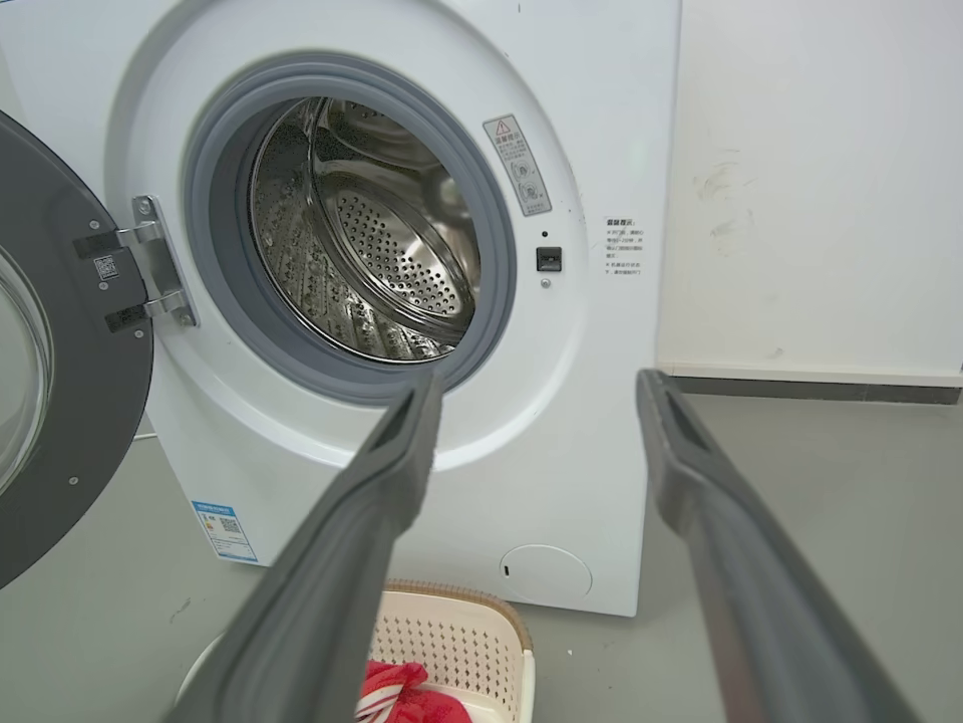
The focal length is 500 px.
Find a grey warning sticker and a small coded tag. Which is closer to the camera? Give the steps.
Grey warning sticker: at (516, 165), depth ≈ 41.7 cm
Small coded tag: at (104, 267), depth ≈ 47.3 cm
Compare the depths: 41.7 < 47.3
Closer: grey warning sticker
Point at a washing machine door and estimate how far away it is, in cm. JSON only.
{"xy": [102, 383], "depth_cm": 48.0}
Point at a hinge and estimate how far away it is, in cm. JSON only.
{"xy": [155, 261], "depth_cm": 51.9}
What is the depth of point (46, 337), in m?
0.433
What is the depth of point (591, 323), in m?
0.447
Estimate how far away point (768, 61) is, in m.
0.814
